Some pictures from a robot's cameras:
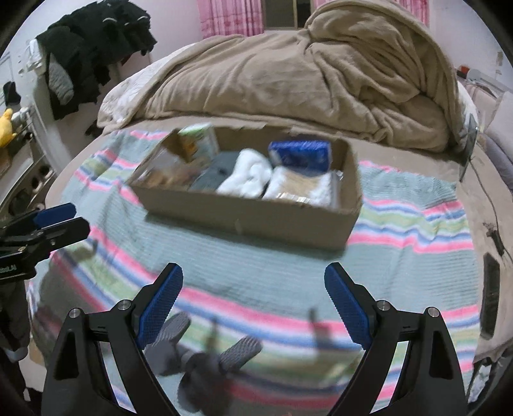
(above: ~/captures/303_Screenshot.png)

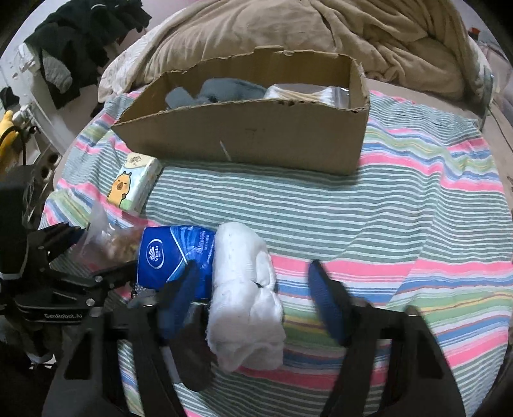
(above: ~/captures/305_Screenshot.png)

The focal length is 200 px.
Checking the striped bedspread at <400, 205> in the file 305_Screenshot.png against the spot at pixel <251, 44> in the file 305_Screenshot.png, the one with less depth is the striped bedspread at <400, 205> in the file 305_Screenshot.png.
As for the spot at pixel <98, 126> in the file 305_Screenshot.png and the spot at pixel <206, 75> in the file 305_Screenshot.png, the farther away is the spot at pixel <98, 126> in the file 305_Screenshot.png.
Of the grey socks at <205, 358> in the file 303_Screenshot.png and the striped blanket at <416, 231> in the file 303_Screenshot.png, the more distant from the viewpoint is the striped blanket.
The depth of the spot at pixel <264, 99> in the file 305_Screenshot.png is 4.3 inches.
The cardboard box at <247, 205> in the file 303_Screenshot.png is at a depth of 6.5 inches.
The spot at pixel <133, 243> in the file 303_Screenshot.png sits 8.9 inches from the camera.
